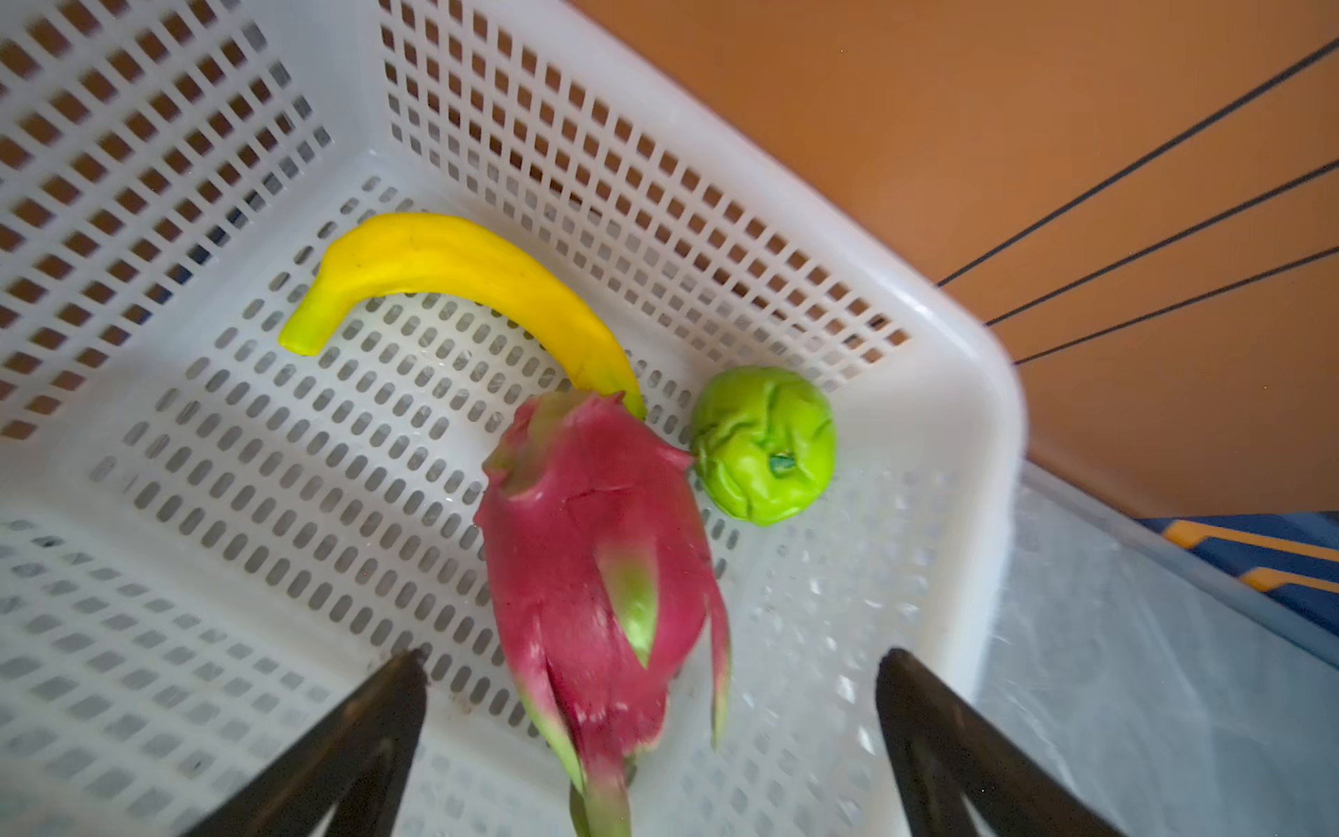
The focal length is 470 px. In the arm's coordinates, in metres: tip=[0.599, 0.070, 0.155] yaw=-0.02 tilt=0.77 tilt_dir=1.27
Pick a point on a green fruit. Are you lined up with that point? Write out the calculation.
Green fruit: at (764, 434)
Where the gripper would land, going straight down: (603, 637)
Offset right in the image ≈ 0.067 m
Offset up in the image ≈ 0.066 m
Image right, in the arm's axes = (cos(yaw), sin(yaw)) = (cos(-0.02), sin(-0.02)) = (1.000, -0.020)
Image up, in the arm's axes = (-sin(yaw), cos(yaw)) = (0.020, 1.000)
Move = offset right · image right + offset up · image up = 0.067 · (1.000, -0.020) + 0.066 · (0.020, 1.000) = (0.068, 0.065) m
Goal = tip + move = (0.599, 0.070) + (0.068, 0.065) = (0.667, 0.135) m
Length of the move = √(0.068² + 0.065²) = 0.094 m
Lined up (within 0.02 m)? 0.094 ≥ 0.02, so no
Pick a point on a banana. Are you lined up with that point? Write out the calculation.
Banana: at (411, 251)
Where the gripper would land, going straight down: (603, 637)
Offset right in the image ≈ -0.079 m
Offset up in the image ≈ 0.140 m
Image right, in the arm's axes = (cos(yaw), sin(yaw)) = (cos(-0.02), sin(-0.02)) = (1.000, -0.020)
Image up, in the arm's axes = (-sin(yaw), cos(yaw)) = (0.020, 1.000)
Move = offset right · image right + offset up · image up = -0.079 · (1.000, -0.020) + 0.140 · (0.020, 1.000) = (-0.076, 0.142) m
Goal = tip + move = (0.599, 0.070) + (-0.076, 0.142) = (0.523, 0.212) m
Length of the move = √((-0.076)² + 0.142²) = 0.161 m
Lined up (within 0.02 m)? 0.161 ≥ 0.02, so no
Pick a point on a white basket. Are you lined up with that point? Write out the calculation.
White basket: at (239, 538)
Where the gripper would land, going straight down: (603, 637)
Offset right in the image ≈ -0.137 m
Offset up in the image ≈ 0.028 m
Image right, in the arm's axes = (cos(yaw), sin(yaw)) = (cos(-0.02), sin(-0.02)) = (1.000, -0.020)
Image up, in the arm's axes = (-sin(yaw), cos(yaw)) = (0.020, 1.000)
Move = offset right · image right + offset up · image up = -0.137 · (1.000, -0.020) + 0.028 · (0.020, 1.000) = (-0.136, 0.031) m
Goal = tip + move = (0.599, 0.070) + (-0.136, 0.031) = (0.463, 0.101) m
Length of the move = √((-0.136)² + 0.031²) = 0.139 m
Lined up (within 0.02 m)? 0.139 ≥ 0.02, so no
